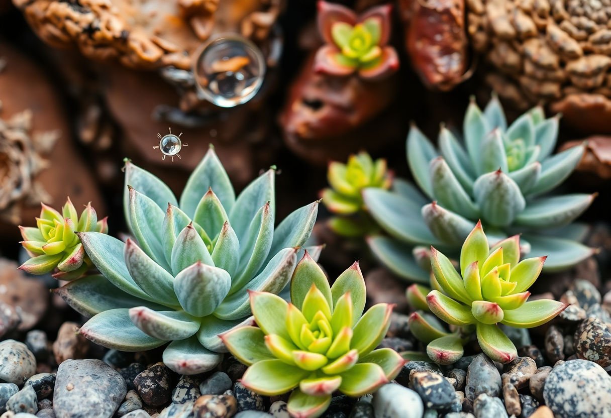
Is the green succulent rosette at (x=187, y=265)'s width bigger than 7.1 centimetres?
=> Yes
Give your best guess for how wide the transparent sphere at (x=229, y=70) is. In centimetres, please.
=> 3.0
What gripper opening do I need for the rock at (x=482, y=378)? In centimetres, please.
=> 1.2
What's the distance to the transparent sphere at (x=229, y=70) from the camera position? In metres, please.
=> 0.382
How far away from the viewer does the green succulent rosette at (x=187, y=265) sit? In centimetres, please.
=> 30.8
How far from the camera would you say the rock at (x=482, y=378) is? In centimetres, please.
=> 30.9
